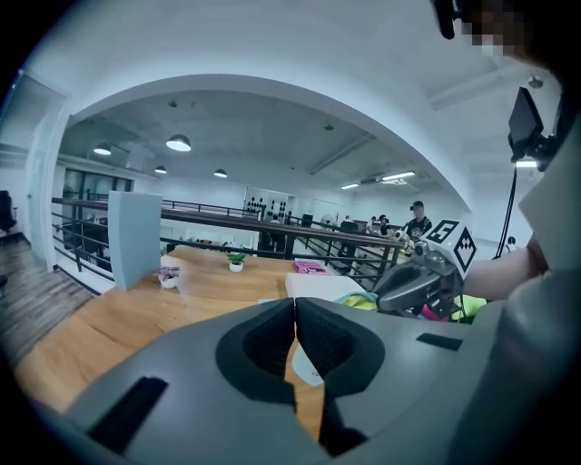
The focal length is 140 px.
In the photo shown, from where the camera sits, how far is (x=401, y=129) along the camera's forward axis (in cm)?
107.6

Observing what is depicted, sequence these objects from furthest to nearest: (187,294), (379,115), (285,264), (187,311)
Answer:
(379,115) → (285,264) → (187,294) → (187,311)

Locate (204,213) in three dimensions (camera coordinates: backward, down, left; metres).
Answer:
(-0.901, -0.128, 0.634)

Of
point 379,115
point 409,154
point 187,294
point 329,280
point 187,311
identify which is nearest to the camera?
point 187,311

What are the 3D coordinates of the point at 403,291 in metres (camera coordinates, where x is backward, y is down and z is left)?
(-0.158, 0.087, -0.163)

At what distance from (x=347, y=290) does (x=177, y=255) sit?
882 millimetres

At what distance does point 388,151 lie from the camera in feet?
10.151

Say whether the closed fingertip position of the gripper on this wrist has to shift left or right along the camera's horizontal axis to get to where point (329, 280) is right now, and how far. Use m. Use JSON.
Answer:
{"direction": "right", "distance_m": 0.167}

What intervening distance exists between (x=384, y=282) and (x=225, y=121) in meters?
4.547

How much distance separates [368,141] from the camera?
294.3 cm

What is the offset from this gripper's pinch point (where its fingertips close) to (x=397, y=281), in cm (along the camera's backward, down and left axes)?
(-9.3, 3.8, -18.2)

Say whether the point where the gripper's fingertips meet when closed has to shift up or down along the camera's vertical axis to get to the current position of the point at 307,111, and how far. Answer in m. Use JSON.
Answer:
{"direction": "up", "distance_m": 2.736}

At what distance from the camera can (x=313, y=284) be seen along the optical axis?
0.530 metres

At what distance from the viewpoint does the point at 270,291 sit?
1.738 feet

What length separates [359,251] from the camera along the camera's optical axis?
2.245 metres

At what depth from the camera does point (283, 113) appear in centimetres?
265.5

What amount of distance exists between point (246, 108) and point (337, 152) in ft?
9.826

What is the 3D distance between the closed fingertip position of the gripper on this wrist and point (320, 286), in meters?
0.458

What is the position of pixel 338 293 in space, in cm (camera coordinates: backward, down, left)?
(-48.1, 23.8, -17.8)

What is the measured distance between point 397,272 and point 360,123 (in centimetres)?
155.9

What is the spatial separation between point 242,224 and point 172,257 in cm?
49.2

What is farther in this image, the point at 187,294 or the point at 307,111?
the point at 307,111

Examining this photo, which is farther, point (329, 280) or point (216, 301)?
point (329, 280)

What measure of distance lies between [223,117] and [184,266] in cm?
403.9

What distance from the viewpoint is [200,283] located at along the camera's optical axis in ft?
1.523

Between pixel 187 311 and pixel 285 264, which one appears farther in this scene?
pixel 285 264

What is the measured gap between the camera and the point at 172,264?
0.531 meters
